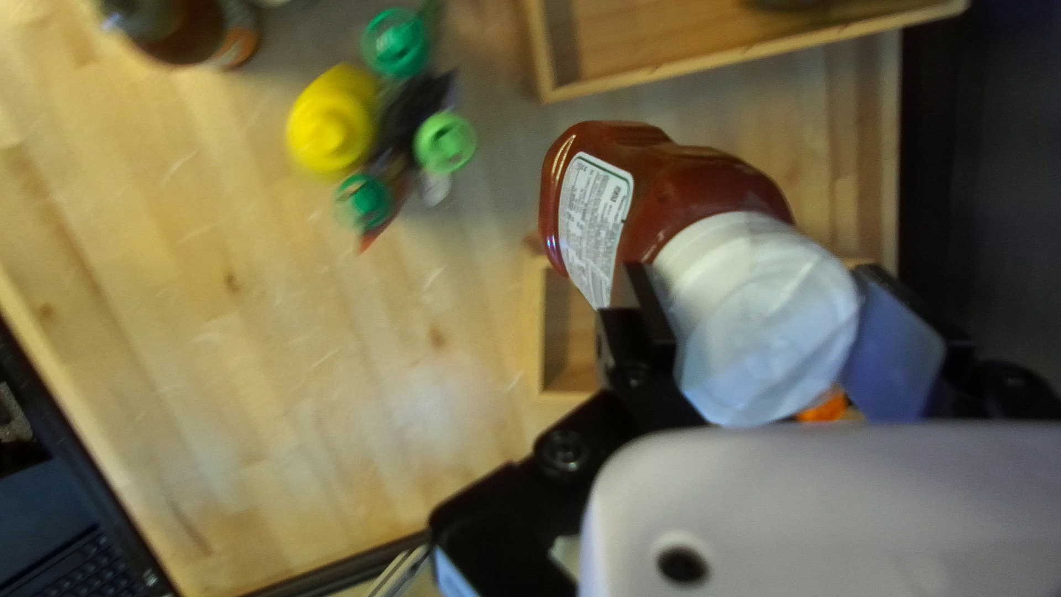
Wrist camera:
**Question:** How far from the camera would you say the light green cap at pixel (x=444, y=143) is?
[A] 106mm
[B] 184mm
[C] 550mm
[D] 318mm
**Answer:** D

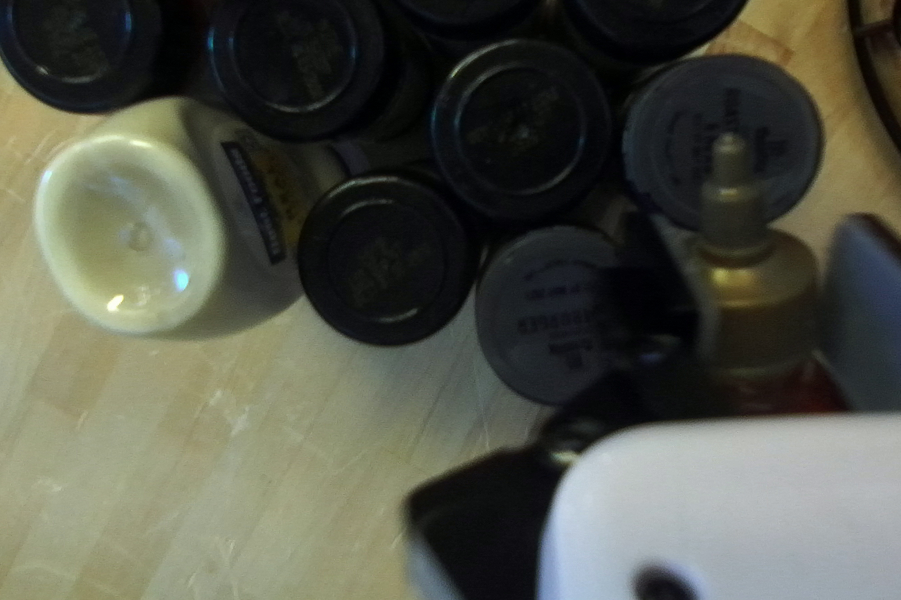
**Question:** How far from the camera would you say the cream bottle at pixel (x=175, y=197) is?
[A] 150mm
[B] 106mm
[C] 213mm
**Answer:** A

